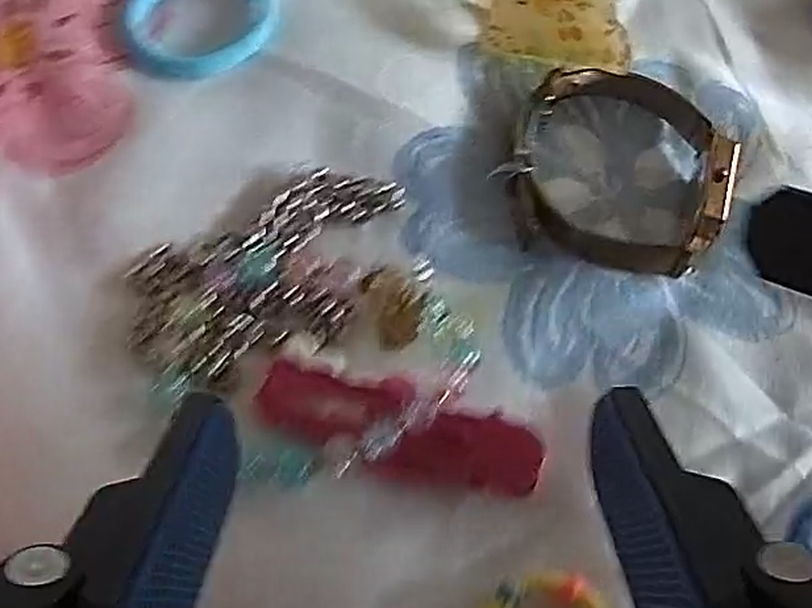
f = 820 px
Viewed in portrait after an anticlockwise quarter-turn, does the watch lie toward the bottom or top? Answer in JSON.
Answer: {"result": "top"}
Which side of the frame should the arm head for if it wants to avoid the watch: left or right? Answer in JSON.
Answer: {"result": "left"}
